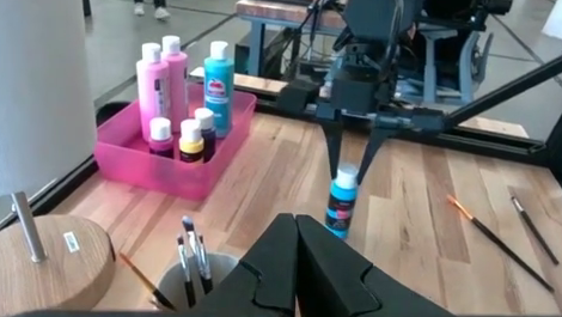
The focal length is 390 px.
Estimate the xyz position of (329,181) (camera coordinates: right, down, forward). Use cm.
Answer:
(7.6, 3.7, 62.2)

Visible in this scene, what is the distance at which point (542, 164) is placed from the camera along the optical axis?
2.390 ft

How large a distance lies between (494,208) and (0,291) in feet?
2.128

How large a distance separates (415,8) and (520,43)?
4.856 metres

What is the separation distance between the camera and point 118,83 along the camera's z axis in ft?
9.671

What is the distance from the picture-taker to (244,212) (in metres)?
0.537

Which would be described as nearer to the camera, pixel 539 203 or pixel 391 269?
pixel 391 269

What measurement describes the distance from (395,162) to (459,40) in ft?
4.822

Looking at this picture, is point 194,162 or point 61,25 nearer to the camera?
point 61,25

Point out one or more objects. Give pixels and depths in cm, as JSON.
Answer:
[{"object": "blue bottle", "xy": [340, 202], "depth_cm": 47.8}]

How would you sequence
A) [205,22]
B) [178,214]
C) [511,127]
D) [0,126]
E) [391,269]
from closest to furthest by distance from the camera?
[0,126]
[391,269]
[178,214]
[511,127]
[205,22]

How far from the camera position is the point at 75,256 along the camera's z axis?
1.286 feet

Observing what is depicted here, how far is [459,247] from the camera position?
522mm

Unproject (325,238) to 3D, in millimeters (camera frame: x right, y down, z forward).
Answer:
(10, 18, 88)

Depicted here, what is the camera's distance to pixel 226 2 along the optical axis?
205.12 inches

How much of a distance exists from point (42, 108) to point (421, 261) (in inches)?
17.52

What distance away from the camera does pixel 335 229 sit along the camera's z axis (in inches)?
19.68

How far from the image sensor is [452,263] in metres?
0.494
